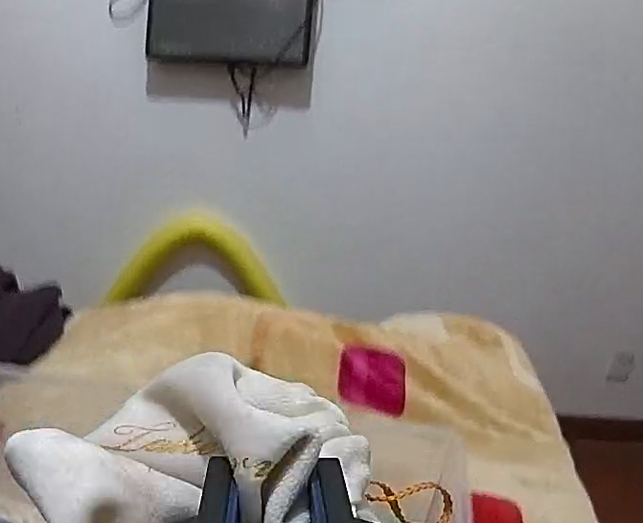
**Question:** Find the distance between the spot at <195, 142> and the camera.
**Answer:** 4.8 ft.

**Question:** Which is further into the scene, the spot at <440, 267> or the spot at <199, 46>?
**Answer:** The spot at <440, 267>.

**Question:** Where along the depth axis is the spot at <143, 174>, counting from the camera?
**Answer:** 4.9 ft.

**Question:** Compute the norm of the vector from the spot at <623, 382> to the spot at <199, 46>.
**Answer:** 5.0 ft.

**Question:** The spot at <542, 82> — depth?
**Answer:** 4.6 ft.

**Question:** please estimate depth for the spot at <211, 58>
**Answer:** 4.4 ft.

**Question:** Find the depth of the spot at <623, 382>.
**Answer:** 5.4 ft.

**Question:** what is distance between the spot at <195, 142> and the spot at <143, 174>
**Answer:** 0.5 ft.

